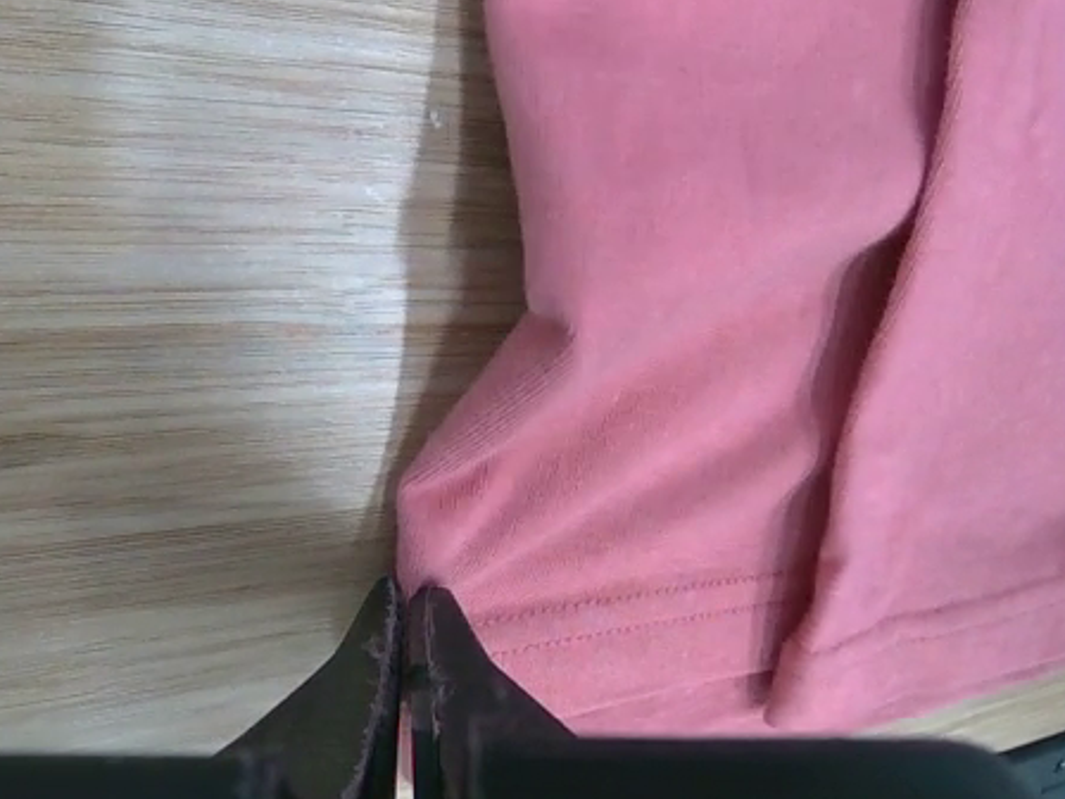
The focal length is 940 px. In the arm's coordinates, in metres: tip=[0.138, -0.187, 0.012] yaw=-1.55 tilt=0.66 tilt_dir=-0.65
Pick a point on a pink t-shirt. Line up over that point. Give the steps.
Pink t-shirt: at (814, 453)
Where the gripper would land: (404, 602)
Gap right in the picture ≈ 0.084 m
Gap up in the picture ≈ 0.014 m
Picture right, in the arm's axes = (cos(yaw), sin(yaw)) = (cos(-1.55), sin(-1.55)) = (0.021, -1.000)
Picture up, in the arm's axes = (-sin(yaw), cos(yaw)) = (1.000, 0.021)
Move = gap right × picture right + gap up × picture up = 0.084 × (0.021, -1.000) + 0.014 × (1.000, 0.021) = (0.016, -0.084) m
New position = tip + move = (0.138, -0.187) + (0.016, -0.084) = (0.154, -0.271) m
Length of the move = √(0.016² + (-0.084)²) = 0.086 m
Lined up already (within 0.02 m)? 0.086 ≥ 0.02, so no
